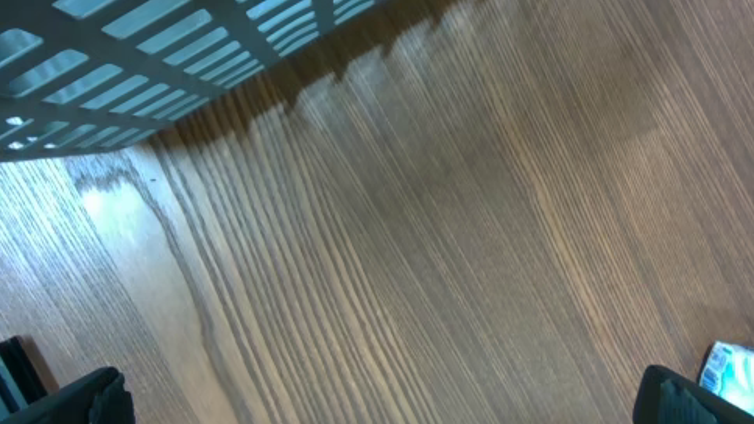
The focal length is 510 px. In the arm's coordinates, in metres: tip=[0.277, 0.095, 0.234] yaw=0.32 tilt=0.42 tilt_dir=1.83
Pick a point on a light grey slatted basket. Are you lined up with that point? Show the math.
Light grey slatted basket: pixel (69, 36)
Going straight down, the gripper lands at: (373, 254)
Gap right in the picture ≈ -0.085 m
Gap up in the picture ≈ 0.081 m
Picture right, in the arm's axes = (cos(yaw), sin(yaw)) = (cos(0.32), sin(0.32)) = (0.949, 0.315)
Picture up, in the arm's axes = (-sin(yaw), cos(yaw)) = (-0.315, 0.949)
Move = gap right × picture right + gap up × picture up = -0.085 × (0.949, 0.315) + 0.081 × (-0.315, 0.949) = (-0.106, 0.050) m
Target = tip + move = (0.277, 0.095) + (-0.106, 0.050) = (0.171, 0.145) m
Distance to move = √((-0.106)² + 0.050²) = 0.117 m
Lined up (within 0.02 m)? 0.117 ≥ 0.02, so no
